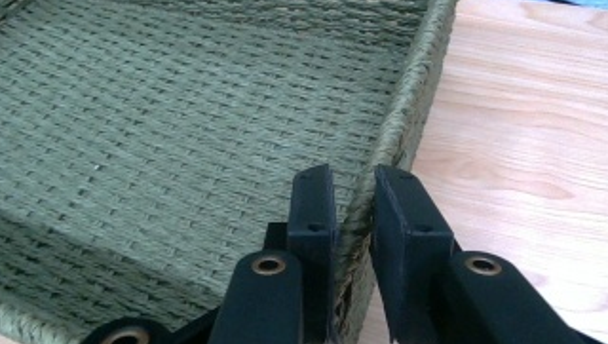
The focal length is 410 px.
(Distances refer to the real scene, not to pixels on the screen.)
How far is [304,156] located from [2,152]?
0.20 m

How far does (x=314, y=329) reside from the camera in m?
0.08

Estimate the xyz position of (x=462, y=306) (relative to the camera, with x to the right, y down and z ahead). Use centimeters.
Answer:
(2.5, 2.1, 6.3)

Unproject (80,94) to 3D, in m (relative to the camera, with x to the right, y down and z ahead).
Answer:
(-0.165, -0.057, 0.308)

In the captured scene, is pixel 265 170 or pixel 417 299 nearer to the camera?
pixel 417 299

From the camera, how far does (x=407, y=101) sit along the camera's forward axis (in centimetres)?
14.3

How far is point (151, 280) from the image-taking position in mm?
218

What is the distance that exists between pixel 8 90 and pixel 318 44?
23.7 cm

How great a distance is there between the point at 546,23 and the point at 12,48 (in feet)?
1.42

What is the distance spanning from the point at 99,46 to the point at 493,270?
13.78 inches

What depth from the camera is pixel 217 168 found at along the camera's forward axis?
257mm

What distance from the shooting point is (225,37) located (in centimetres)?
32.5

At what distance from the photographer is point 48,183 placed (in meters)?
0.26

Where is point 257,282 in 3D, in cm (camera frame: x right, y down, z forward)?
(-0.8, 1.8, 6.7)

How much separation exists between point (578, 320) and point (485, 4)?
263 mm

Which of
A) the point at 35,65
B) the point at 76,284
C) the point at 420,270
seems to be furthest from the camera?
the point at 35,65

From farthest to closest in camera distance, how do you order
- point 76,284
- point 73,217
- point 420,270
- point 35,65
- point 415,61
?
point 35,65
point 73,217
point 76,284
point 415,61
point 420,270

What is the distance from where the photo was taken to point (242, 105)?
285mm

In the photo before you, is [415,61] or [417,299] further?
[415,61]

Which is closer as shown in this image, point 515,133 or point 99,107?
point 515,133

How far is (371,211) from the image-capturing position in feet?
0.34

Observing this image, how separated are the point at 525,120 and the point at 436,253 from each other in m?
0.23

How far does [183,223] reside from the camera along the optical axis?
23.8cm
